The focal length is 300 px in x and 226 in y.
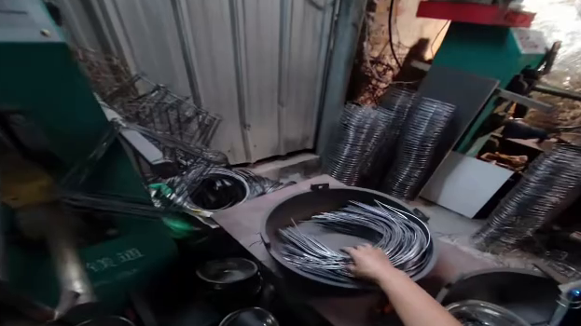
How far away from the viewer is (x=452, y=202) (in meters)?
1.62

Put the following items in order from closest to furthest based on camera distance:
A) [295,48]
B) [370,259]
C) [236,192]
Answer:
[370,259] < [236,192] < [295,48]

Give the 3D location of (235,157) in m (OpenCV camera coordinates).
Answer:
(-0.285, -0.028, 1.647)

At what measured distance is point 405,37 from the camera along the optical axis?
2025 mm

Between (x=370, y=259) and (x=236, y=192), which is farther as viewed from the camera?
(x=236, y=192)

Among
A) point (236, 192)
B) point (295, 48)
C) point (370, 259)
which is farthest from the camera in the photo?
point (295, 48)

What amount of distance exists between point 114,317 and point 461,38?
1.94 meters

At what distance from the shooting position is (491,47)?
134.4 centimetres

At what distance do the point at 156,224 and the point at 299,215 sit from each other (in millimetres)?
389

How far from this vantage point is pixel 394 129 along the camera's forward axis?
1619 mm

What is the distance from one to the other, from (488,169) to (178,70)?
1.53 m

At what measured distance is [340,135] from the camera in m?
1.44

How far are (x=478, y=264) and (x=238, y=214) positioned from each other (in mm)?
642

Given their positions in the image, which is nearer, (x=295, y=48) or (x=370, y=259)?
(x=370, y=259)

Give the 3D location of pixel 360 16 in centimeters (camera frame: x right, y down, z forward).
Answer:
(30.2, -78.9, 142.1)

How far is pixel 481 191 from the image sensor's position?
1.52m

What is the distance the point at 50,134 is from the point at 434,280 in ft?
2.70

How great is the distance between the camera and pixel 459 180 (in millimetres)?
1609

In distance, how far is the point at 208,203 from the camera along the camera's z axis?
128.3 centimetres

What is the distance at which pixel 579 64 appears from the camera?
2437mm

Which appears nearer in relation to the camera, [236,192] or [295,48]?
[236,192]

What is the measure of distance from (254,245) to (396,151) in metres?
1.17

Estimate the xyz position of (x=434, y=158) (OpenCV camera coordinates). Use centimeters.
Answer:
(74.6, -3.6, 150.4)
